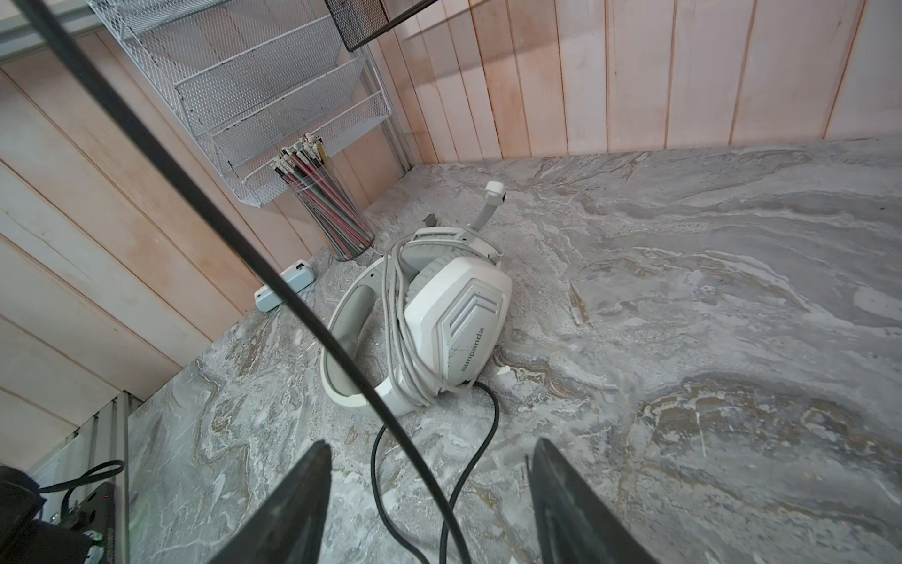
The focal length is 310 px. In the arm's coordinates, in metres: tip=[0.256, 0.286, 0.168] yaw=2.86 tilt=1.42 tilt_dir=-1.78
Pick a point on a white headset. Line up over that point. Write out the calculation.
White headset: at (454, 323)
Where the gripper would land: below the image
Error right in the image ≈ -0.008 m
Error up in the image ≈ 0.126 m
Image right, in the arm's axes = (cos(yaw), sin(yaw)) = (cos(2.86), sin(2.86)) = (-0.961, 0.278)
Image up, in the arm's axes = (-sin(yaw), cos(yaw)) = (-0.278, -0.961)
Move = error right * image right + error up * image up = -0.008 * (-0.961, 0.278) + 0.126 * (-0.278, -0.961) = (-0.027, -0.123) m
Goal = tip + move = (0.256, 0.286) + (-0.027, -0.123) = (0.229, 0.163) m
Length of the move = sqrt((-0.027)^2 + (-0.123)^2) = 0.126 m
Already lined up (within 0.02 m)? 0.126 >= 0.02, so no
